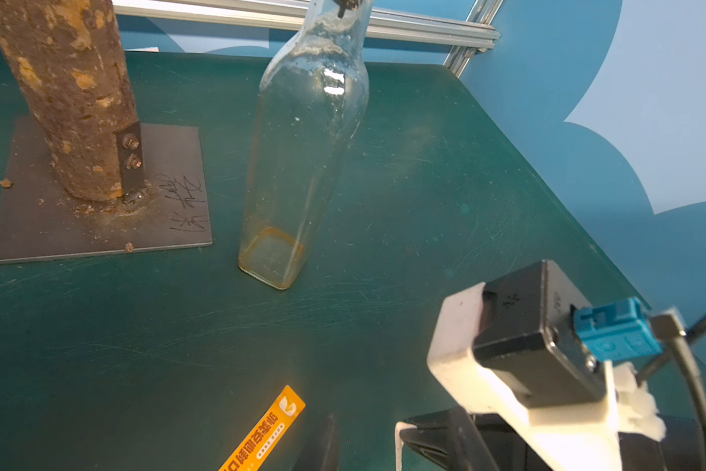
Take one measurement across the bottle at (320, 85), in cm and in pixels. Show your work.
Physical span ≈ 5.4 cm
Edge pixels: (267, 67), (366, 102)
Span in pixels = √((366 − 267)² + (102 − 67)²) = 105 px
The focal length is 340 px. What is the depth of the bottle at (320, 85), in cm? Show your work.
Depth = focal length × physical span / span in pixels = 340 × 5.4 / 105 = 17.5 cm
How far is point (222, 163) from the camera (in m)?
0.356
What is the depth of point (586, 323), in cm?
10.0
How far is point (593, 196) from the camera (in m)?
0.603
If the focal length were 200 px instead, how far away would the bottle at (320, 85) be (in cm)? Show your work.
Depth = focal length × physical span / span in pixels = 200 × 5.4 / 105 = 10.3 cm
